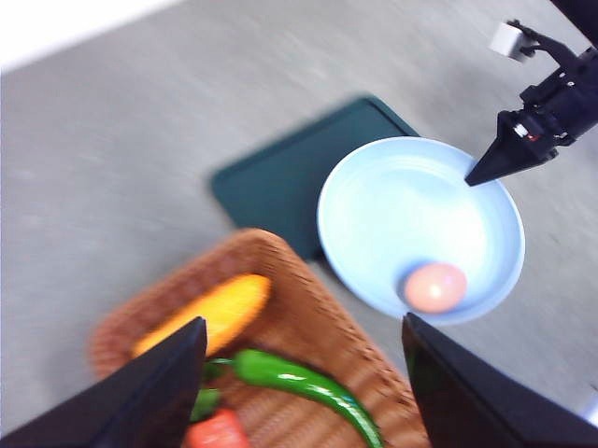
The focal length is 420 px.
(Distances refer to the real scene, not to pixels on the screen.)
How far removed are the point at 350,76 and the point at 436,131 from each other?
6.26 inches

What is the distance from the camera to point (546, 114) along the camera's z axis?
399mm

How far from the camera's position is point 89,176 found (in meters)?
0.538

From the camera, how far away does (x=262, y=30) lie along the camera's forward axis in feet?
2.297

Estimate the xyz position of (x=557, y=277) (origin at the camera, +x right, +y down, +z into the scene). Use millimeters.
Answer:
(279, 61, 484)

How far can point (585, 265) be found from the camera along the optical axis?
1.618 ft

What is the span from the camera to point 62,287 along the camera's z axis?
460 millimetres

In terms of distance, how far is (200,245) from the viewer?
1.611ft

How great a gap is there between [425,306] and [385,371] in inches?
3.62

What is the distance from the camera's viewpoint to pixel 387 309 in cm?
42.4

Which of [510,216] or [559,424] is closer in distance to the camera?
[559,424]

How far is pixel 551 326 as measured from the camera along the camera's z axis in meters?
0.454

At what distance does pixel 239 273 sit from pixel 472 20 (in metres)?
0.607

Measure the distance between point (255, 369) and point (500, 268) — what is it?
272 millimetres

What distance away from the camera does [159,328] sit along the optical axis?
1.357 ft

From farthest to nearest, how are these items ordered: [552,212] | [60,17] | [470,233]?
[60,17]
[552,212]
[470,233]

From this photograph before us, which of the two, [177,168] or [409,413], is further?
[177,168]

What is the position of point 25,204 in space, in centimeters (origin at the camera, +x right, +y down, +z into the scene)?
(-34.4, -2.2, 51.4)

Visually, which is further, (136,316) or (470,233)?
(470,233)

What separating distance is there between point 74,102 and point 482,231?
1.884ft

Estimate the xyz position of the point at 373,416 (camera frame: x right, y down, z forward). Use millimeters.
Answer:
(56, 174, 384)

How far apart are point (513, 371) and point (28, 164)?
2.029 ft

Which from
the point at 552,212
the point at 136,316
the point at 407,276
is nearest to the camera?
the point at 136,316
